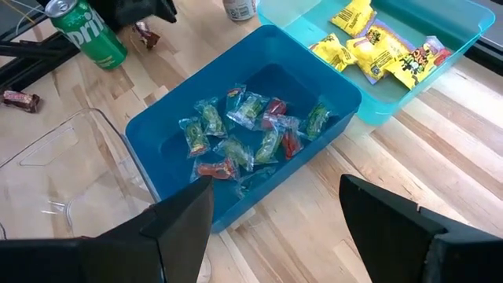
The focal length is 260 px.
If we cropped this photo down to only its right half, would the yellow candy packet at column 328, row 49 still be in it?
yes
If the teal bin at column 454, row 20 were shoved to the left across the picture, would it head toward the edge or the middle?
the middle
